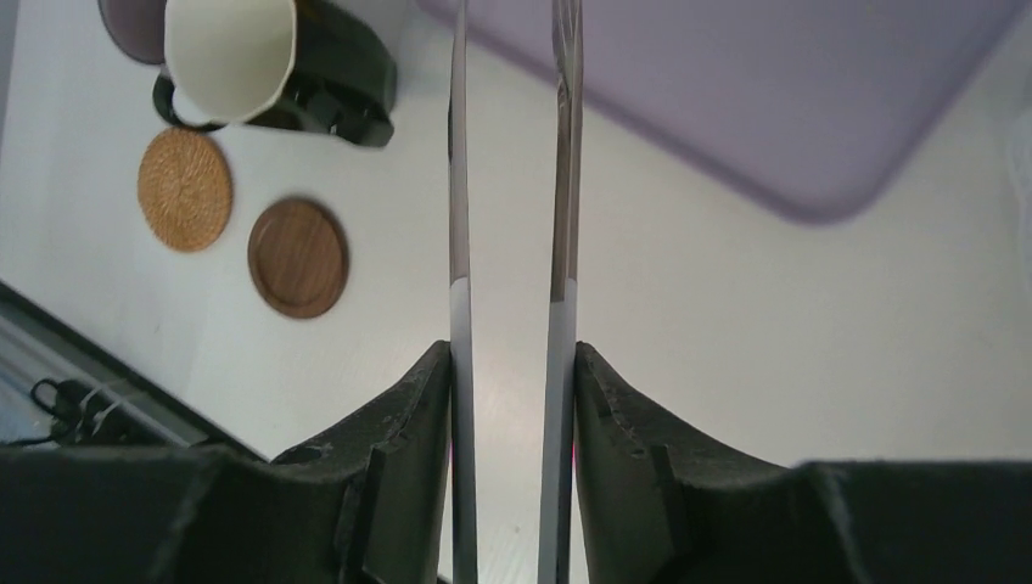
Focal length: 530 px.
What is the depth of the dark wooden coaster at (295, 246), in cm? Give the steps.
Actual size ≈ 8.8 cm
Edge pixels: (298, 198), (298, 318)
Size in the image = 318 - 198 = 120 px
Depth = focal length * actual size / size in the image = 530 * 8.8 / 120 = 38.9 cm
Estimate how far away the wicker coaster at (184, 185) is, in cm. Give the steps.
Actual size ≈ 9.5 cm
Edge pixels: (184, 130), (184, 251)
Size in the image = 251 - 130 = 121 px
Depth = focal length * actual size / size in the image = 530 * 9.5 / 121 = 41.6 cm
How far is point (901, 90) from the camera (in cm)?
25.7
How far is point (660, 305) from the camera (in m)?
0.31
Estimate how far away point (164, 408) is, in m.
0.46
